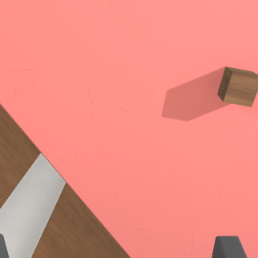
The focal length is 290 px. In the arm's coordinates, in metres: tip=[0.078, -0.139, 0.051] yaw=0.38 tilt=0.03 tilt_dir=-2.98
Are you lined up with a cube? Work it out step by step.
Cube: pixel (239, 86)
Going straight down, the gripper lands at: (126, 144)
Error right in the picture ≈ 0.072 m
Error up in the picture ≈ 0.050 m
Picture right, in the arm's axes = (cos(yaw), sin(yaw)) = (cos(0.38), sin(0.38)) = (0.929, 0.371)
Picture up, in the arm's axes = (-sin(yaw), cos(yaw)) = (-0.371, 0.929)
Move = error right · picture right + error up · picture up = 0.072 · (0.929, 0.371) + 0.050 · (-0.371, 0.929) = (0.048, 0.073) m
Goal = tip + move = (0.078, -0.139) + (0.048, 0.073) = (0.126, -0.066) m
Length of the move = √(0.048² + 0.073²) = 0.087 m
Lined up (within 0.02 m)? 0.087 ≥ 0.02, so no
